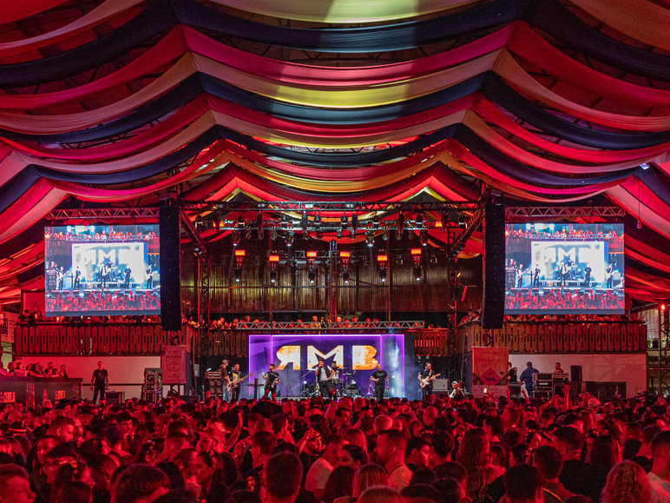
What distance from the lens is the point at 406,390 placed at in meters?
26.5

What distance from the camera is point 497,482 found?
5337 mm

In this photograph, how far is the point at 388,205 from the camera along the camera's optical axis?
20.1 m

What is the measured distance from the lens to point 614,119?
12.3 m

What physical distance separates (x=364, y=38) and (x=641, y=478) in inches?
291

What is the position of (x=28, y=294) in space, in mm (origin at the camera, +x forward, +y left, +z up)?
(26193, 9777, -1355)

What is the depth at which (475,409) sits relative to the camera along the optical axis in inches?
459

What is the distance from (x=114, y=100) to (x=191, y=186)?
4882 mm

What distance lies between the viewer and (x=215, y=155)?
17638 millimetres

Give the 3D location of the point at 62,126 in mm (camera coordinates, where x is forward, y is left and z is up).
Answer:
(12581, 4138, 1891)

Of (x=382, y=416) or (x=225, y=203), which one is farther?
(x=225, y=203)

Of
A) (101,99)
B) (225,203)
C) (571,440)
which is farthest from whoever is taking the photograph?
(225,203)

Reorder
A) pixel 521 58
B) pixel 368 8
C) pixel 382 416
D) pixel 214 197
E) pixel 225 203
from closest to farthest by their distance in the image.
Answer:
1. pixel 382 416
2. pixel 368 8
3. pixel 521 58
4. pixel 225 203
5. pixel 214 197

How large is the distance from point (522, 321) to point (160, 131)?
14787 millimetres

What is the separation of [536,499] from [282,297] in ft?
90.2

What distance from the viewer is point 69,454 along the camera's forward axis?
17.9 feet

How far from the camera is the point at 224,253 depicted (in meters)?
31.1

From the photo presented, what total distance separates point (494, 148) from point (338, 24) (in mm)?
6769

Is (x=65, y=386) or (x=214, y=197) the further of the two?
(x=214, y=197)

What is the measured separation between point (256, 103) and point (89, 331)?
1507cm

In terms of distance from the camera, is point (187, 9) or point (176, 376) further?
point (176, 376)

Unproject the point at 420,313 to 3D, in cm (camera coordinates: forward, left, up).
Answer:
(3201, -329, -238)

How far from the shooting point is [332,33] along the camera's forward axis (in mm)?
10120
